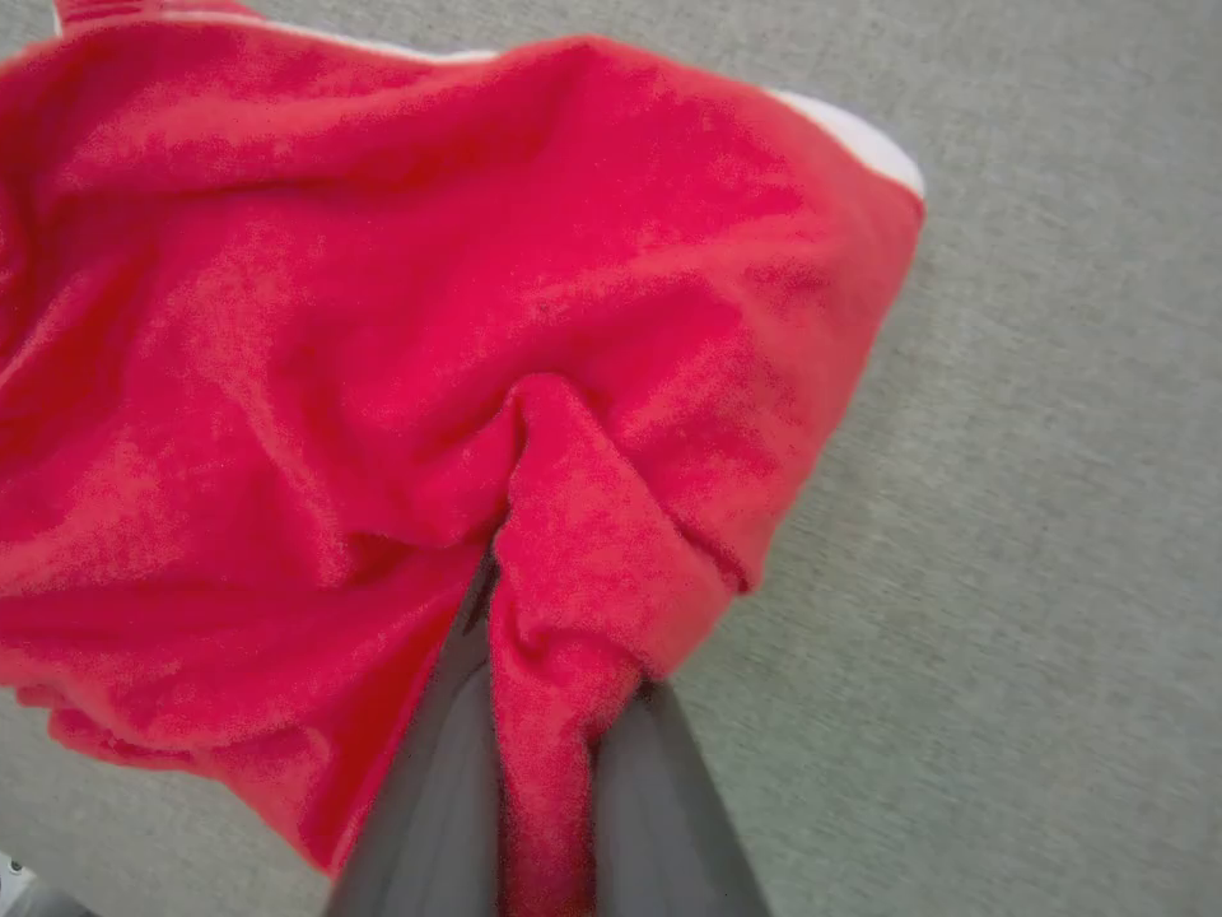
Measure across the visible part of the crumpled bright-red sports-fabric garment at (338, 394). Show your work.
Physical size: about 14.5 cm
Edges: (248, 803), (414, 51)
Size in the image = sqrt((414 - 248)^2 + (803 - 51)^2) = 770 px
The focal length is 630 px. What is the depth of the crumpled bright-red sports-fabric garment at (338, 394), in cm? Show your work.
Distance from the camera = focal length * physical size / size in the image = 630 * 14.5 / 770 = 11.9 cm
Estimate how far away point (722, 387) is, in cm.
9.4
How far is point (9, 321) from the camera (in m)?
0.12
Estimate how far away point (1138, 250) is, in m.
0.13
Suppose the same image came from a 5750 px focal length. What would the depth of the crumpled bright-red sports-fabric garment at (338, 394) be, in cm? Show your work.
Distance from the camera = focal length * physical size / size in the image = 5750 * 14.5 / 770 = 108.3 cm
